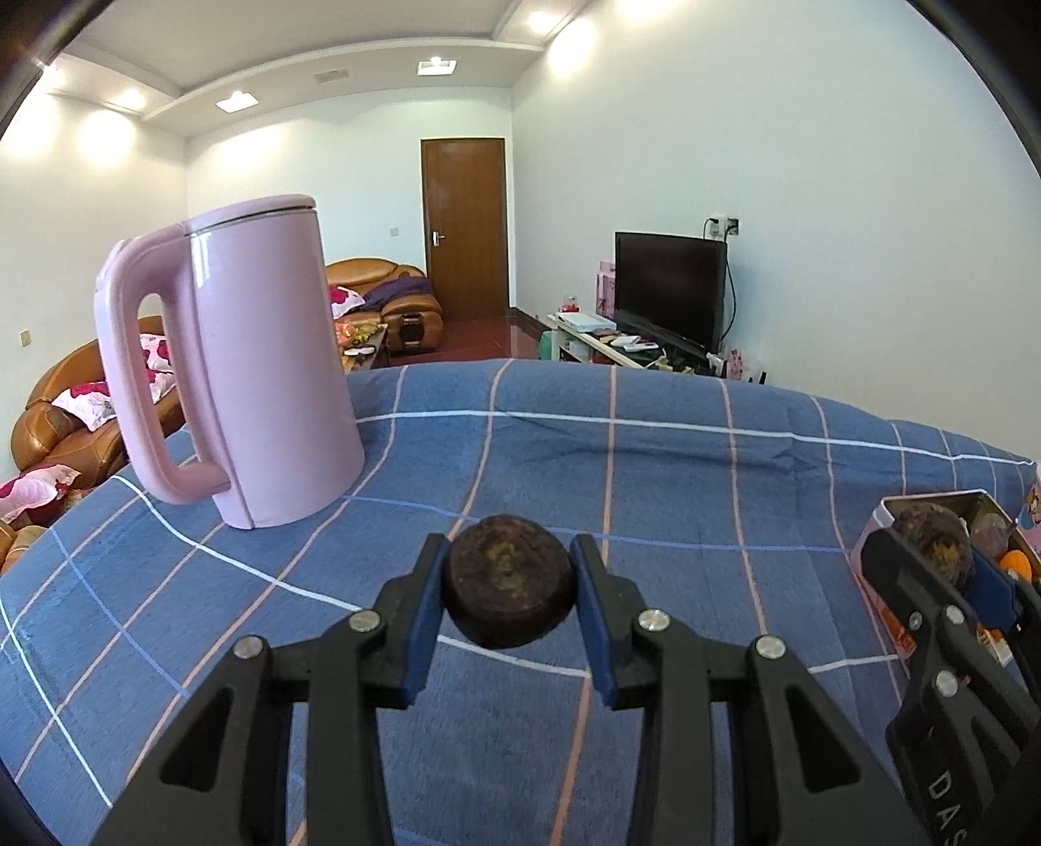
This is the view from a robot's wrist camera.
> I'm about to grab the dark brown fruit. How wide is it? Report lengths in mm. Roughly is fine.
36 mm
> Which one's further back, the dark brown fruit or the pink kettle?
the pink kettle
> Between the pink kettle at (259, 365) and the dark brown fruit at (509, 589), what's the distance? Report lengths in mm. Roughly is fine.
202 mm
